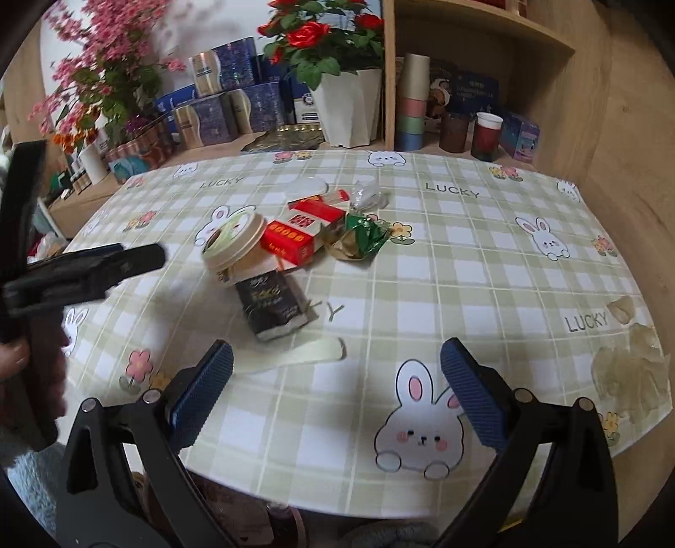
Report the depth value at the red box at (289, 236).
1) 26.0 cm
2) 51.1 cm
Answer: 1
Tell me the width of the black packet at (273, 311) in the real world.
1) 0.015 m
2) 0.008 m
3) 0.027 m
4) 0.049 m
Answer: 4
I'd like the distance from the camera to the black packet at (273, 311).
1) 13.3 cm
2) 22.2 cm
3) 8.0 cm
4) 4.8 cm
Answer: 2
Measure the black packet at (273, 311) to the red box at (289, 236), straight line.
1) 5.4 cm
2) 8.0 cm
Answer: 2
